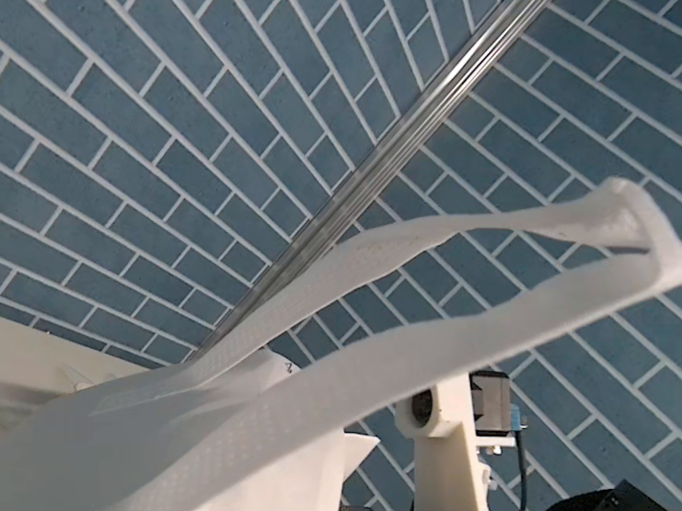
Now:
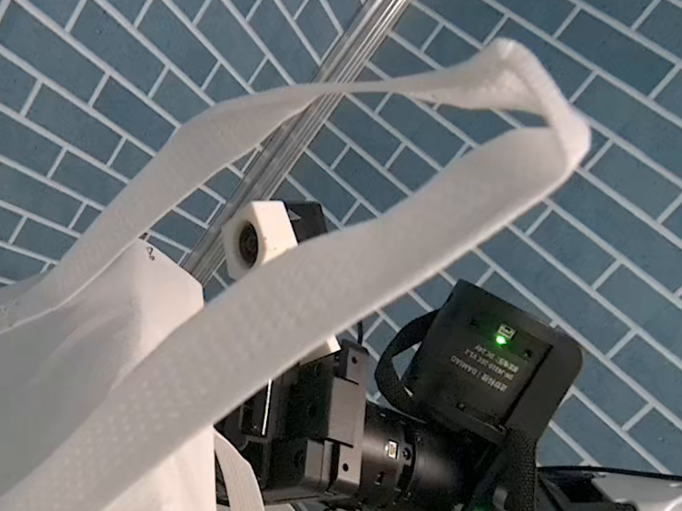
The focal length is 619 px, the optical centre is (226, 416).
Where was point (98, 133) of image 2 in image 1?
[159, 190]
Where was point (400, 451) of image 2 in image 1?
moved
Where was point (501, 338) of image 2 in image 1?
moved
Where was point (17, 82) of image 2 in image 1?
[89, 138]
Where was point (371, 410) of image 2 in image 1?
moved
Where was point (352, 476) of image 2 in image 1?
moved
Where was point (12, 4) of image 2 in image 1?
[93, 67]
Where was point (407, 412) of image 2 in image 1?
moved
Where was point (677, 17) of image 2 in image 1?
out of view
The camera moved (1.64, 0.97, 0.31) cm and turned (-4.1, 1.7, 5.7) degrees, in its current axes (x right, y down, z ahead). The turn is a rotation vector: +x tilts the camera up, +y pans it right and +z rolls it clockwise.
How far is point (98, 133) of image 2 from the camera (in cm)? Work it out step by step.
Match in image 1: (159, 190)
Lens distortion: small, but non-square pixels can throw off triangulation
Depth by eye ≈ 68.2 cm
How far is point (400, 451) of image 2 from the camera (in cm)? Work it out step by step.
Match in image 1: it moved, so can't triangulate
Depth by eye ≈ 29.2 cm
